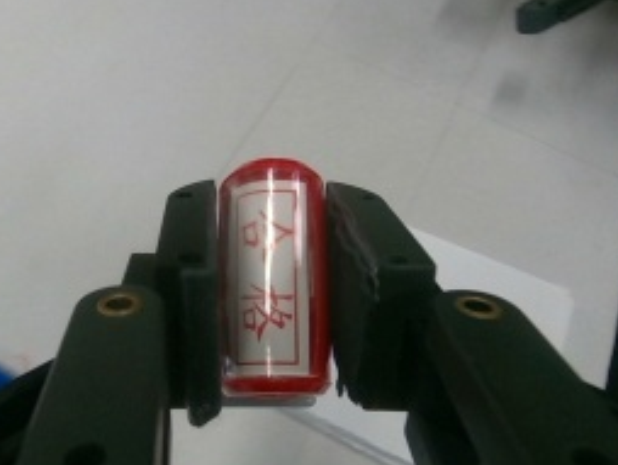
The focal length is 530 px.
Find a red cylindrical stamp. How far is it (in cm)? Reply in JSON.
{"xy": [273, 332], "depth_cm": 10.1}
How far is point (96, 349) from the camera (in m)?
0.070
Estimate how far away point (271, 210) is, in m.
0.105
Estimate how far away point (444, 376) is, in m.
0.074
